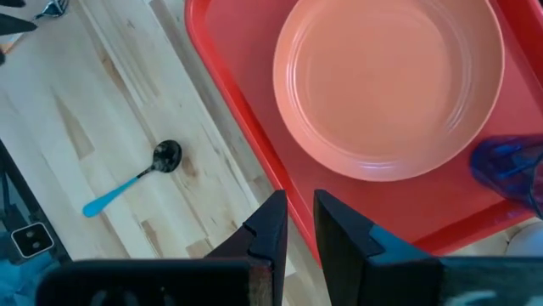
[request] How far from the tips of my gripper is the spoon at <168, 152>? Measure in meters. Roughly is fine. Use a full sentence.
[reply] Right now, the spoon at <168, 152> is 0.31 m from the gripper tips.
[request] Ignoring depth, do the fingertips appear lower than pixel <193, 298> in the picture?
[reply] No.
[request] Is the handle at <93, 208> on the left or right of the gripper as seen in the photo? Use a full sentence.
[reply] The handle at <93, 208> is positioned to the gripper's left.
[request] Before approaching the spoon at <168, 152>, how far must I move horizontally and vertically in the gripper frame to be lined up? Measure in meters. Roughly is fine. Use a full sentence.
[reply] To center the spoon at <168, 152> on the tool axis, the gripper moves 0.16 m to the left and 0.07 m down.
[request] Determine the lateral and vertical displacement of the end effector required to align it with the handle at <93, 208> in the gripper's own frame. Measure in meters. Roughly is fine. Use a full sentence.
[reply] To line the gripper up with the handle at <93, 208> in its own frame, it should move 0.29 m to the left and 0.17 m down.
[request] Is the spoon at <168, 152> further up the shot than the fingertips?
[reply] Yes.
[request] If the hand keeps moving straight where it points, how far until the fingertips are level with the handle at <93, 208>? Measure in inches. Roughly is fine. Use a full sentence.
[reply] The forward distance from the fingertips along the gripper's axis to the handle at <93, 208> is 10 in.
